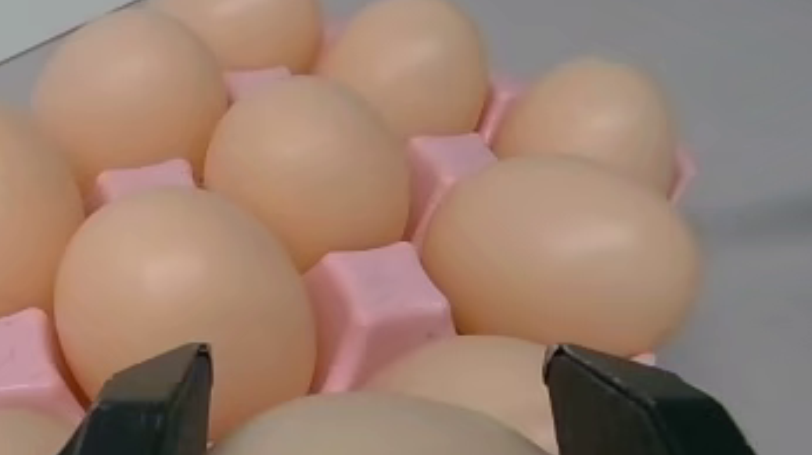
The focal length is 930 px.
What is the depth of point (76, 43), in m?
0.18
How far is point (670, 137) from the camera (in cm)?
20.0
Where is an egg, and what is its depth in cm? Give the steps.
Position in the image: (543, 249)
Edges: (428, 232), (700, 272)
Size in pixels = sqrt((700 - 428)^2 + (272 - 232)^2) = 275 px
Real size ≈ 4.7 cm
Distance = focal length * real size / size in pixels = 930 * 4.7 / 275 = 15.9 cm
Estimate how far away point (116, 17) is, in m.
0.19
